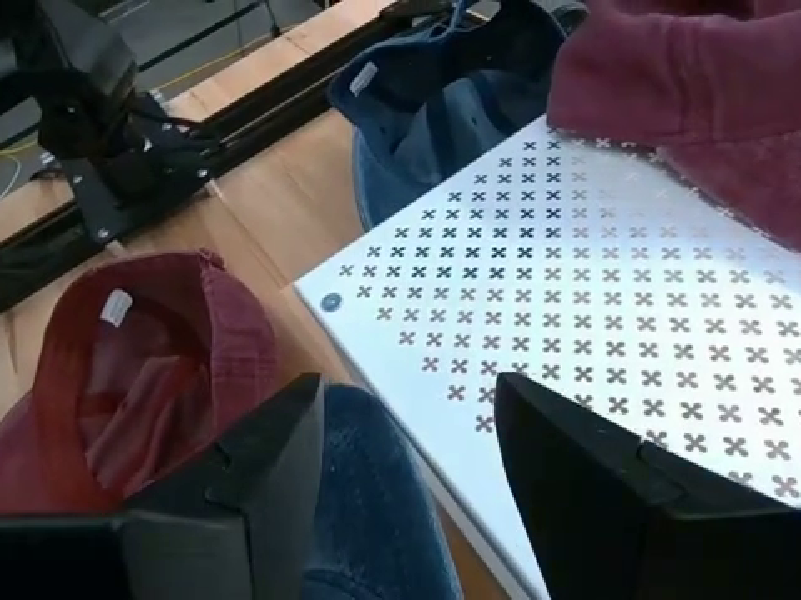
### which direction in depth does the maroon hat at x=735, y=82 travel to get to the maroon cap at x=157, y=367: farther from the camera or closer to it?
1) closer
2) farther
2

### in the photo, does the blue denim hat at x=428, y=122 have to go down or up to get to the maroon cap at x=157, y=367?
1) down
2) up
1

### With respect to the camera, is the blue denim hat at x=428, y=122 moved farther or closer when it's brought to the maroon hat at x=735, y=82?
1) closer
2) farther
1

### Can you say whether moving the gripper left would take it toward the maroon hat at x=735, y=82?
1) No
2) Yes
1

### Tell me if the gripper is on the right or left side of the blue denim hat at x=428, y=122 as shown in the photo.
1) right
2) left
2

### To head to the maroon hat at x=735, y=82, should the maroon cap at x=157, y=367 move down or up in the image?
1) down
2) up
2

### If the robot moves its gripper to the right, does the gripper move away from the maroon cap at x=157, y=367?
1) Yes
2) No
1

